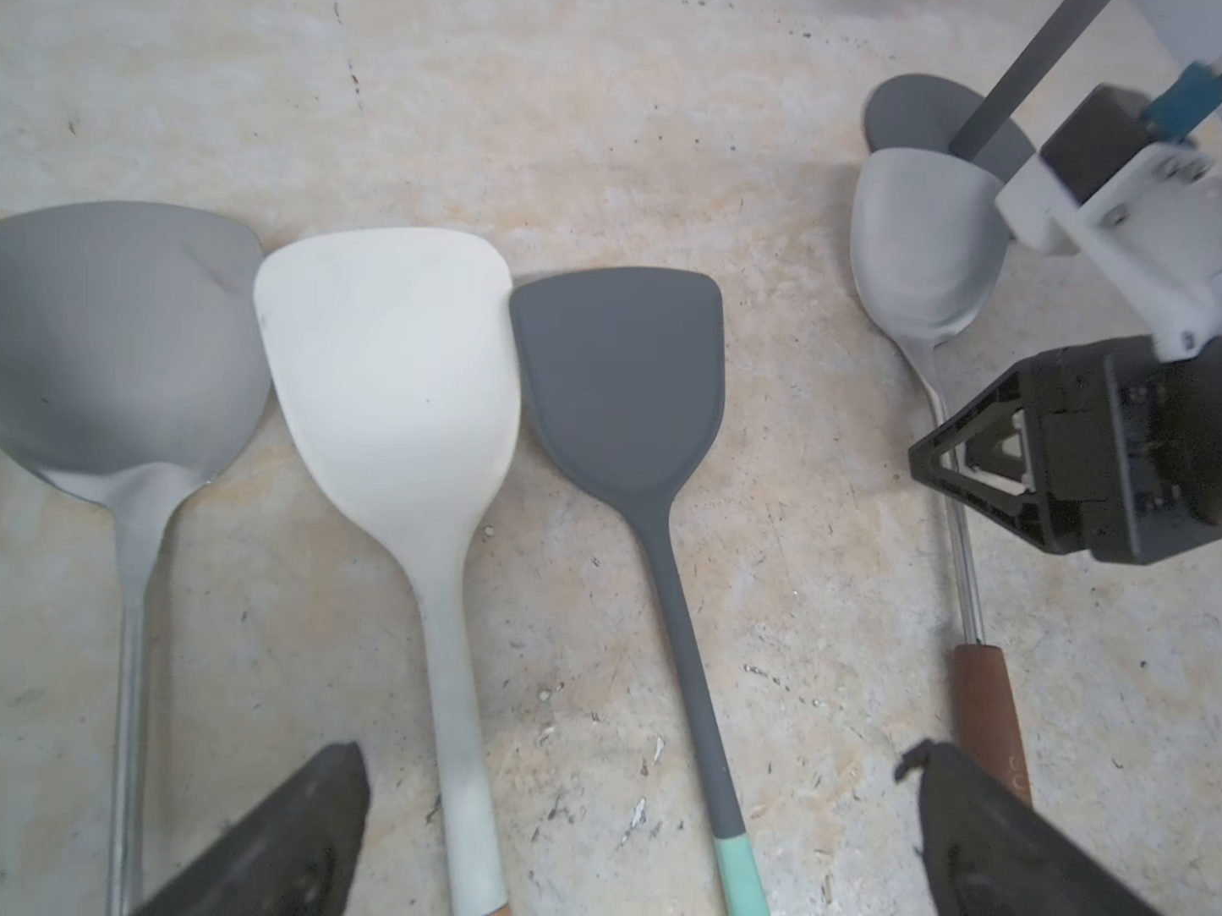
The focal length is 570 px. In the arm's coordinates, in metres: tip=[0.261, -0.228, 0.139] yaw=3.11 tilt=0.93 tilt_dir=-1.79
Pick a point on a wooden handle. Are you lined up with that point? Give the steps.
Wooden handle: pixel (983, 695)
Going straight down, the gripper lands at: (540, 739)
Offset right in the image ≈ 0.180 m
Offset up in the image ≈ 0.015 m
Image right, in the arm's axes = (cos(yaw), sin(yaw)) = (cos(3.11), sin(3.11)) = (-1.000, 0.032)
Image up, in the arm's axes = (-sin(yaw), cos(yaw)) = (-0.032, -1.000)
Move = offset right × image right + offset up × image up = 0.180 × (-1.000, 0.032) + 0.015 × (-0.032, -1.000) = (-0.180, -0.009) m
Goal = tip + move = (0.261, -0.228) + (-0.180, -0.009) = (0.081, -0.237) m
Distance to move = √((-0.180)² + (-0.009)²) = 0.180 m
Lined up (within 0.02 m)? 0.180 ≥ 0.02, so no
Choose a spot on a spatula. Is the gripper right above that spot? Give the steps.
Spatula: pixel (386, 332)
Going straight down, the gripper lands at: (540, 739)
Offset right in the image ≈ -0.068 m
Offset up in the image ≈ 0.126 m
Image right, in the arm's axes = (cos(yaw), sin(yaw)) = (cos(3.11), sin(3.11)) = (-1.000, 0.032)
Image up, in the arm's axes = (-sin(yaw), cos(yaw)) = (-0.032, -1.000)
Move = offset right × image right + offset up × image up = -0.068 × (-1.000, 0.032) + 0.126 × (-0.032, -1.000) = (0.064, -0.128) m
Goal = tip + move = (0.261, -0.228) + (0.064, -0.128) = (0.325, -0.356) m
Distance to move = √(0.064² + (-0.128)²) = 0.143 m
Lined up (within 0.02 m)? 0.143 ≥ 0.02, so no
